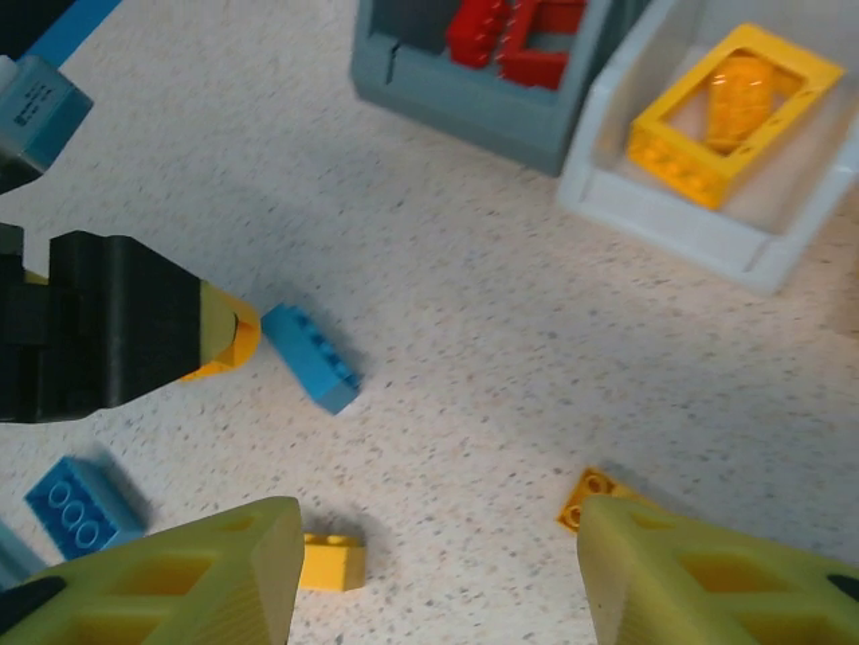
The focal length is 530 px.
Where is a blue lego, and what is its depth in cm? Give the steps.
Position in the image: (324, 375)
Opposite edges: (271, 311), (347, 403)
Apparent size = sqrt((347 - 271)^2 + (403 - 311)^2) = 119 px
Actual size: about 6.8 cm
Distance = focal length * actual size / apparent size = 530 * 6.8 / 119 = 30.3 cm
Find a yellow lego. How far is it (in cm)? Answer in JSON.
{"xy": [705, 175], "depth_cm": 28.8}
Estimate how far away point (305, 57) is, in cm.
42.8
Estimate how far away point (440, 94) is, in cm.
31.4
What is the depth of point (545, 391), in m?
0.28
